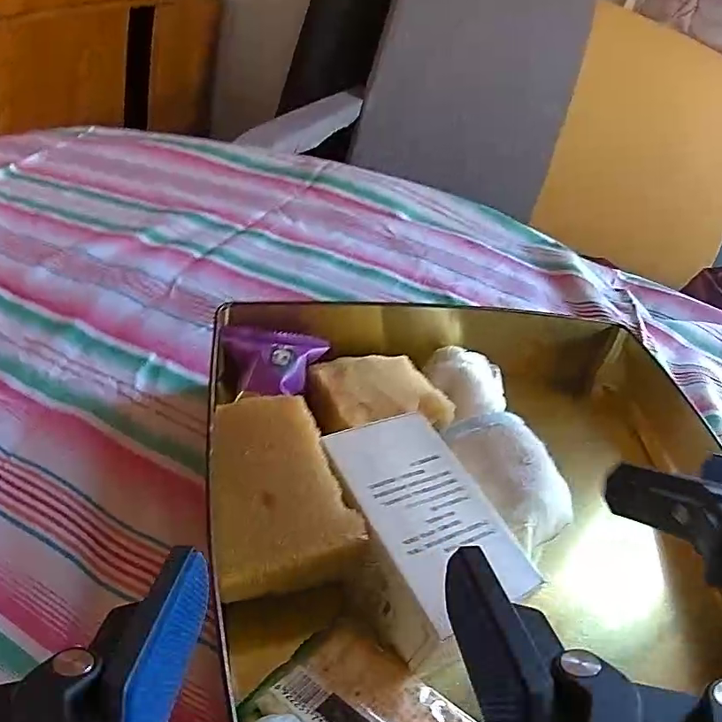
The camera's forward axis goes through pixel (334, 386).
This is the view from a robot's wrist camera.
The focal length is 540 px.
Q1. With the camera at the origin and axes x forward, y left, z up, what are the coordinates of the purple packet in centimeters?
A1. (26.8, 2.7, 2.4)

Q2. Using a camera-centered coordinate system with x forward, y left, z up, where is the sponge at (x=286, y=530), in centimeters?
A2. (19.1, 1.4, -4.3)

